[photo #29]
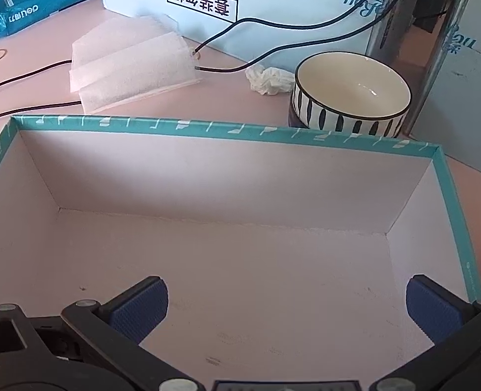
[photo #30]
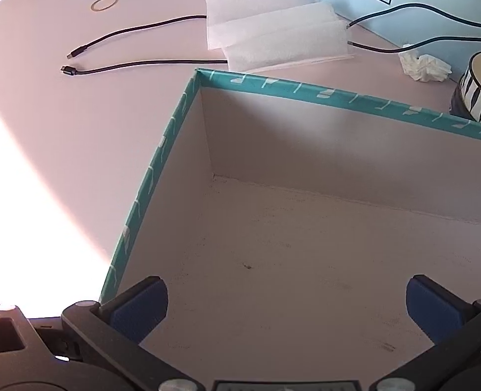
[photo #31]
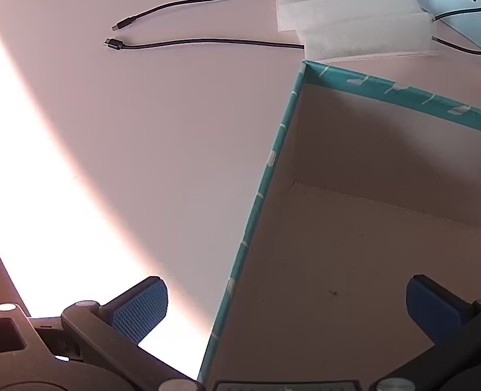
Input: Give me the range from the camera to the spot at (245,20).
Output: 14.6 inches.
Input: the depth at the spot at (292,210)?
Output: 10.2 inches.
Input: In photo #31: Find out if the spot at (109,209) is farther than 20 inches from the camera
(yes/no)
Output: No.
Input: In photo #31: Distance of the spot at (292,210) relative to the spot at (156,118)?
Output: 5.8 inches.
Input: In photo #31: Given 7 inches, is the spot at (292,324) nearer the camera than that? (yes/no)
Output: No.
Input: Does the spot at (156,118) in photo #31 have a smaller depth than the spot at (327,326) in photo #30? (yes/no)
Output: No.
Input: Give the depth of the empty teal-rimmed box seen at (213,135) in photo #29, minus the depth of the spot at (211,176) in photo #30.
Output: -3.1 inches.
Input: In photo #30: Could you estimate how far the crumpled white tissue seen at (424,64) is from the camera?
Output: 14.1 inches.
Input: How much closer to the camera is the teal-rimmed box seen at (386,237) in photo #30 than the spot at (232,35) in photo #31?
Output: 3.1 inches.
